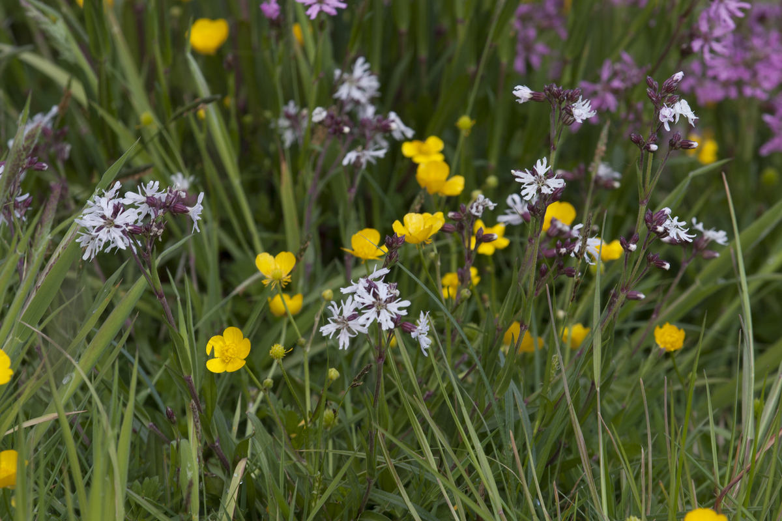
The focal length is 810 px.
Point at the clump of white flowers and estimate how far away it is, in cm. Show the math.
Location: (133, 216)
Opposite edges: (77, 238), (202, 193)
Size in pixels = √((202 - 77)² + (238 - 193)²) = 133 px
Real size ≈ 6.3 cm
Distance = focal length · real size / size in pixels = 810 · 6.3 / 133 = 38.4 cm
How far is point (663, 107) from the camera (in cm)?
38.4
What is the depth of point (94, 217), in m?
0.38
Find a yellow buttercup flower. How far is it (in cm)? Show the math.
Location: (419, 226)
Opposite edges: (395, 231), (444, 221)
Size in pixels = √((444 - 395)² + (231 - 221)²) = 50 px
Real size ≈ 2.6 cm
Distance = focal length · real size / size in pixels = 810 · 2.6 / 50 = 42.1 cm
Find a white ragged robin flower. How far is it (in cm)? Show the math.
Location: (105, 223)
Opposite edges: (86, 259), (120, 185)
Size in pixels = √((120 - 86)² + (259 - 185)²) = 81 px
Real size ≈ 3.8 cm
Distance = focal length · real size / size in pixels = 810 · 3.8 / 81 = 38.0 cm
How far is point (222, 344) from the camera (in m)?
0.42
